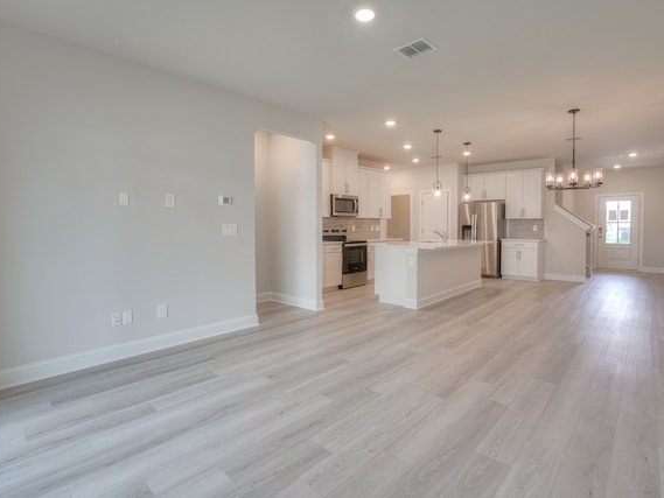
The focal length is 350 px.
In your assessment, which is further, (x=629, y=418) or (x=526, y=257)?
(x=526, y=257)

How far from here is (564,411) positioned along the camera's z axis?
236cm

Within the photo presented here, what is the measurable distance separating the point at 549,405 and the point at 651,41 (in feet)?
9.99

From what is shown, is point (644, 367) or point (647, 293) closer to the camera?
point (644, 367)

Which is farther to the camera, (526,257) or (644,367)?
(526,257)

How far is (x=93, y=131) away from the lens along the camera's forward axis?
3.15 meters

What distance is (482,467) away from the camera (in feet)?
5.98

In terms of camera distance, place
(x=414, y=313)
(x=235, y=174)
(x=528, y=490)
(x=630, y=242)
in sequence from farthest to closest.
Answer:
(x=630, y=242), (x=414, y=313), (x=235, y=174), (x=528, y=490)

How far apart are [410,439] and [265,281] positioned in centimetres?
424

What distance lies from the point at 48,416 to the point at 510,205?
868 cm

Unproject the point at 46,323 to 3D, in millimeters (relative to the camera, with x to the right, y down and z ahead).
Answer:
(-2363, 617, 2965)

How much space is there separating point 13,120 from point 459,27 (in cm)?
353

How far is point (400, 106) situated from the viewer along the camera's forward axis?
456 centimetres

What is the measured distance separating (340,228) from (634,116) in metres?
4.91

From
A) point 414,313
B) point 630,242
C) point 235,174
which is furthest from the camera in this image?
point 630,242

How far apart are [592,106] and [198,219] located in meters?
5.00

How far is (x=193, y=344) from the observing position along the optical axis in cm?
374

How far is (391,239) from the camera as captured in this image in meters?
8.14

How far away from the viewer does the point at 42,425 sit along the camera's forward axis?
228 cm

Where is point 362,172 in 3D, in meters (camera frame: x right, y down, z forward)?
(0.65, -1.63, 7.49)

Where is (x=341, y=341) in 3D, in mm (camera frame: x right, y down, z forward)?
(103, 994, 3817)

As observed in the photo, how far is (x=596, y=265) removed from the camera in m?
10.0

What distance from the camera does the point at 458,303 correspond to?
5.60m
